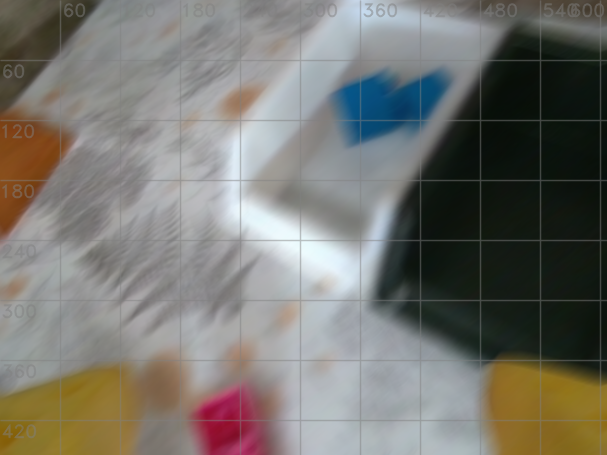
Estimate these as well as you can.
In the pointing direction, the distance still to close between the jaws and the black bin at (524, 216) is 8.0 inches.
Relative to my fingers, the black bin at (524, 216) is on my right.
